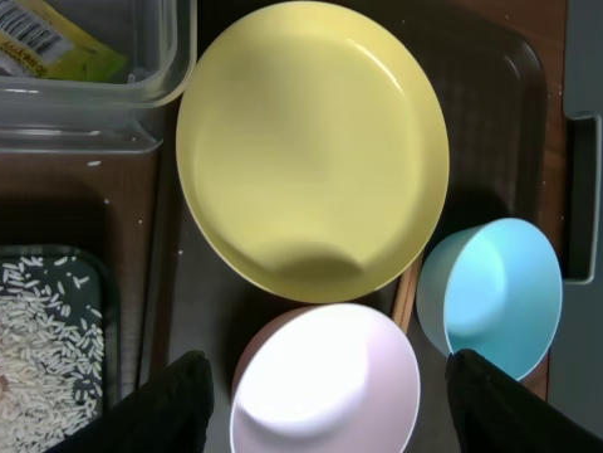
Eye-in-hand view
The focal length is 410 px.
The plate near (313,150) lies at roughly 10.6 in from the camera.
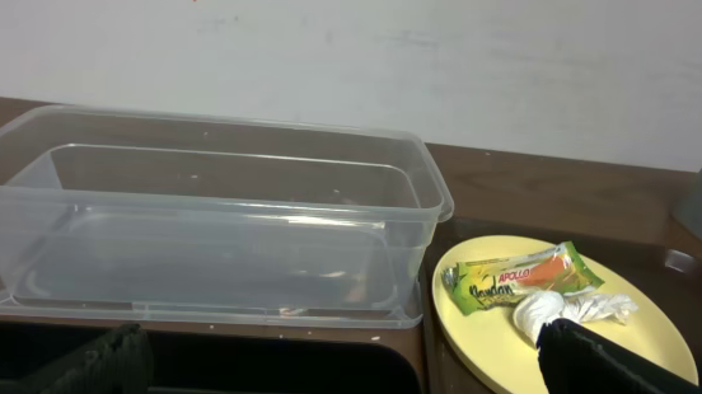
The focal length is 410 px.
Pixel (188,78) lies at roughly 22.2 in from the camera.
